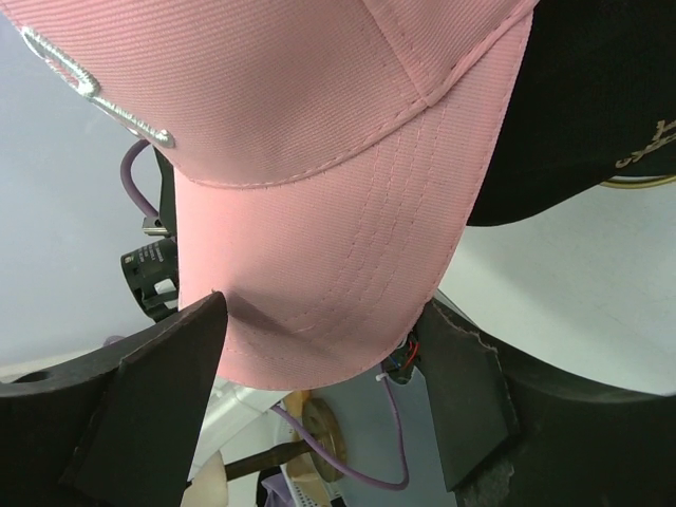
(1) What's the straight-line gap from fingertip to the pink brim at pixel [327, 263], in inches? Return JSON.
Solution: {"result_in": 1.2}
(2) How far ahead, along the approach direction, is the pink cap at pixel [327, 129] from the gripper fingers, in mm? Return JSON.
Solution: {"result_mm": 5}
